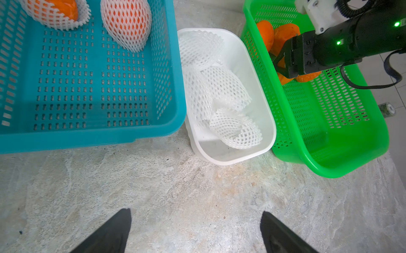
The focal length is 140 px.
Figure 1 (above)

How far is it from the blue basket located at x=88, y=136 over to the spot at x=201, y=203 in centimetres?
19.8 centimetres
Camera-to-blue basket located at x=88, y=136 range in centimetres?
14.1 centimetres
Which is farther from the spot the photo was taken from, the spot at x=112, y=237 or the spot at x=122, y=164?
the spot at x=122, y=164
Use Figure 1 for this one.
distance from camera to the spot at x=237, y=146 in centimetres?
23.2 centimetres
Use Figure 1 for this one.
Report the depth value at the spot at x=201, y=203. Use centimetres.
25.2 centimetres
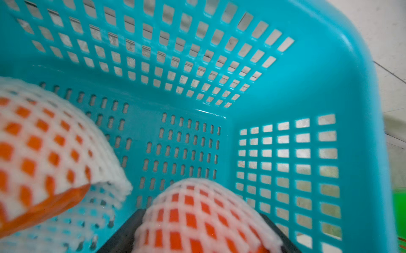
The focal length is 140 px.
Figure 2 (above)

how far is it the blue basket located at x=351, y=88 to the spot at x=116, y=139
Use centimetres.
16.9 centimetres
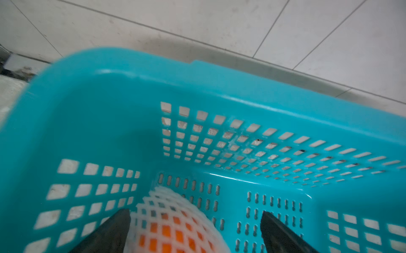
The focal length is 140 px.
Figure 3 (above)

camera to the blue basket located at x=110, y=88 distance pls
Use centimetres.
6.8 centimetres
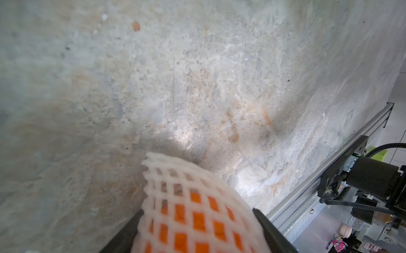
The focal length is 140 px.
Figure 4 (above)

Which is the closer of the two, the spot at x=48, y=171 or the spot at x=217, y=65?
the spot at x=48, y=171
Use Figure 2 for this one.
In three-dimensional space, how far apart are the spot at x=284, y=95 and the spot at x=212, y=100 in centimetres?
6.2 centimetres
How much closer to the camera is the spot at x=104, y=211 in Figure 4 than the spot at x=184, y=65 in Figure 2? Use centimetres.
3.0 centimetres
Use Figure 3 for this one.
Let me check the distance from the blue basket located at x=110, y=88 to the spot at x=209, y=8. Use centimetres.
8.7 centimetres
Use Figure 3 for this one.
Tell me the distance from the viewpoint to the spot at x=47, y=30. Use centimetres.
14.9 centimetres
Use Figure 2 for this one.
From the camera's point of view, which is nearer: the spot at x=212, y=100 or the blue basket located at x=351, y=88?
the blue basket located at x=351, y=88
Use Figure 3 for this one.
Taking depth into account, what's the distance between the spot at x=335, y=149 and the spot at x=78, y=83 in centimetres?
14.2 centimetres
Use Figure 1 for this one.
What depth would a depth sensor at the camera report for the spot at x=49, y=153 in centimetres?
20.7 centimetres
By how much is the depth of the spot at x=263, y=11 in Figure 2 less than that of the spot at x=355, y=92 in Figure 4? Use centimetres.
16.1 centimetres
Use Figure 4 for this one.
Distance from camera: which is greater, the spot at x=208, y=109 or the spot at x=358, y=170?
the spot at x=358, y=170
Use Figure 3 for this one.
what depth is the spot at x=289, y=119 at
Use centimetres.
7.2 centimetres
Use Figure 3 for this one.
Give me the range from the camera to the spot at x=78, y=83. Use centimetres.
6.1 centimetres
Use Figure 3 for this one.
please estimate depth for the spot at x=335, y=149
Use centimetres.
8.7 centimetres
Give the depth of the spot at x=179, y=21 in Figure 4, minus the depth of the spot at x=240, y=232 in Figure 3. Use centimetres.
-7.3 centimetres
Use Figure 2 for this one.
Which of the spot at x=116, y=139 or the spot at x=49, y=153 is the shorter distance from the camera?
the spot at x=49, y=153
